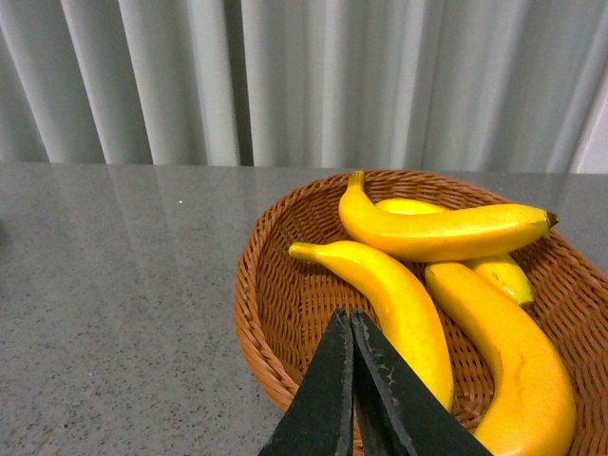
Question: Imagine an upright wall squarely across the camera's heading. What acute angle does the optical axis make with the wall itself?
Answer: ~60°

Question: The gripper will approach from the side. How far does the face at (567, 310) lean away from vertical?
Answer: ~26°

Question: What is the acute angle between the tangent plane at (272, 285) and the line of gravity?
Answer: ~33°

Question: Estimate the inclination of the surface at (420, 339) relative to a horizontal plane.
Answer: ~5°

